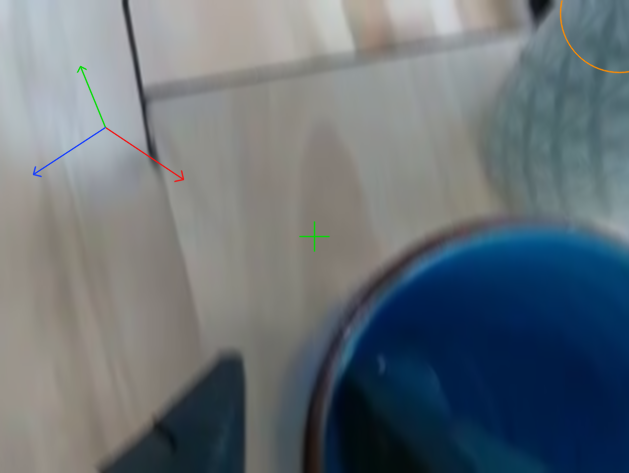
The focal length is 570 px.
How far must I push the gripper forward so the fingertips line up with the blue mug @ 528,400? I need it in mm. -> approx. 19 millimetres
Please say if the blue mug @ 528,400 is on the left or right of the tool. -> right
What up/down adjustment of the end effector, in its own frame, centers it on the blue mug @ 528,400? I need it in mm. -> down: 18 millimetres
